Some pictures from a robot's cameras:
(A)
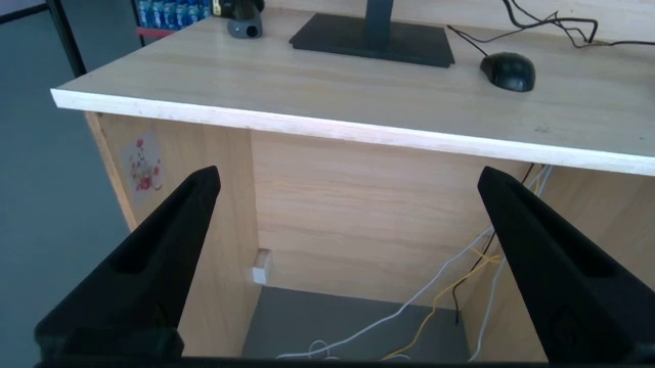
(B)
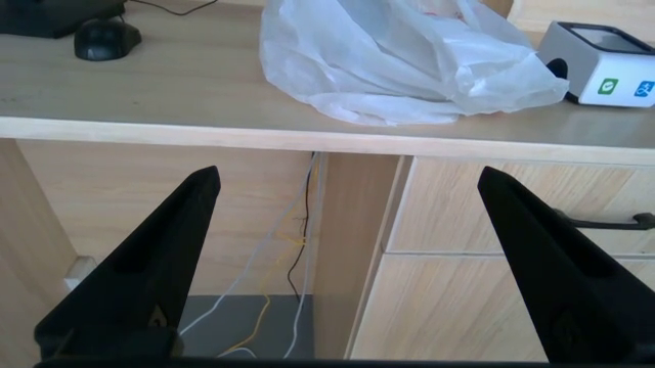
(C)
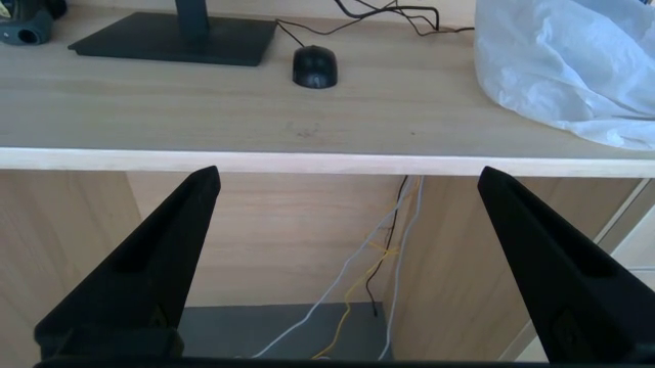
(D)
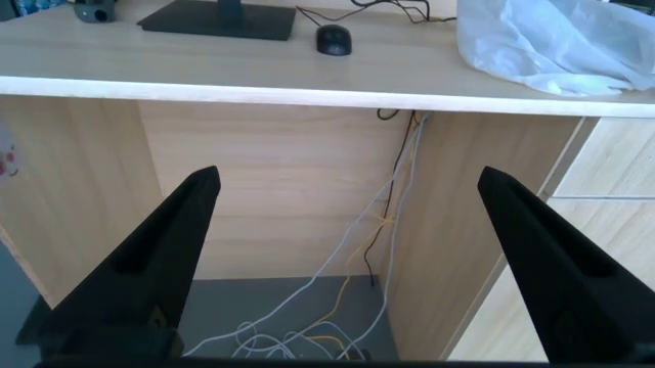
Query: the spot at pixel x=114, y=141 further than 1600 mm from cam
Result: nope
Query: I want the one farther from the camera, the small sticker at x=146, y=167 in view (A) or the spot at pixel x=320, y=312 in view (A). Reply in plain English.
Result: Probably the spot at pixel x=320, y=312 in view (A).
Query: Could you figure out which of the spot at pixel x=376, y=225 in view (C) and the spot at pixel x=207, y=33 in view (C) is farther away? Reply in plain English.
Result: The spot at pixel x=376, y=225 in view (C) is the farther one.
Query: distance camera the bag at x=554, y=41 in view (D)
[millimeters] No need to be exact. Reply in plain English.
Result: It's about 394 mm away.
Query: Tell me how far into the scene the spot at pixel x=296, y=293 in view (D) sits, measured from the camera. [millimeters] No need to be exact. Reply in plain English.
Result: Roughly 1164 mm.
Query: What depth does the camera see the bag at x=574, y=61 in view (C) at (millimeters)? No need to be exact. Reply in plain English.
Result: About 297 mm.
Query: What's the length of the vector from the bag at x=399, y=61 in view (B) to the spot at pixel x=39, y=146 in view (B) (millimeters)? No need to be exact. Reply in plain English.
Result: Around 879 mm.
